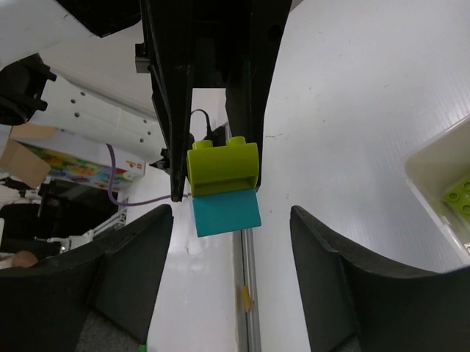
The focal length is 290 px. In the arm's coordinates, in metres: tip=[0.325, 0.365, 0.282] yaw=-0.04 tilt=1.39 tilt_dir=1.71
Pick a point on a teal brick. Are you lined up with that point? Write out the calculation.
Teal brick: pixel (224, 211)
Going straight down, the gripper lands at: (403, 263)
Gap right in the image: about 0.001 m
Gap up in the image: about -0.002 m
Image right, in the arm's axes = (cos(yaw), sin(yaw)) = (cos(-0.04), sin(-0.04)) = (0.999, -0.040)
Image up, in the arm's axes = (-sin(yaw), cos(yaw)) = (0.040, 0.999)
Move = gap right * image right + gap up * image up = 0.001 * (0.999, -0.040) + (-0.002) * (0.040, 0.999) = (0.001, -0.002) m
Target = tip + move = (0.325, 0.365) + (0.001, -0.002) = (0.326, 0.363) m
Length of the move = sqrt(0.001^2 + (-0.002)^2) = 0.002 m
Lined up (within 0.02 m)? 0.002 < 0.02, so yes
